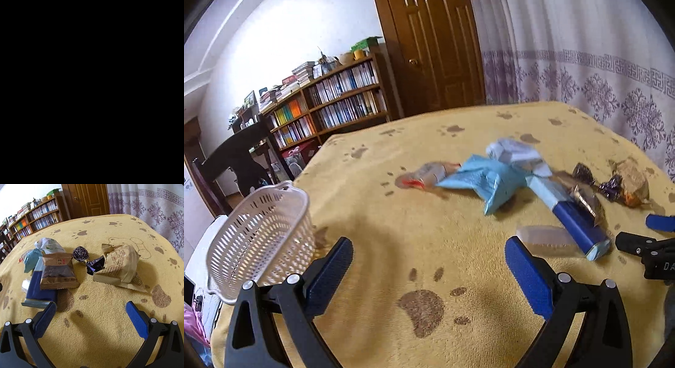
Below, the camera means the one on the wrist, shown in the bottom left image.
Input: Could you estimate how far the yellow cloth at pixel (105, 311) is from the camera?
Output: Approximately 11.4 centimeters
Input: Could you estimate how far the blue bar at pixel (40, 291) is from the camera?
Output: Approximately 12.0 centimeters
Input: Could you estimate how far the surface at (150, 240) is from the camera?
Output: Approximately 20.4 centimeters
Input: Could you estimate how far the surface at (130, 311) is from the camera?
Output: Approximately 9.3 centimeters
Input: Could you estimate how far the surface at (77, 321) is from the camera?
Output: Approximately 11.1 centimeters
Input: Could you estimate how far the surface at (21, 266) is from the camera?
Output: Approximately 23.4 centimeters
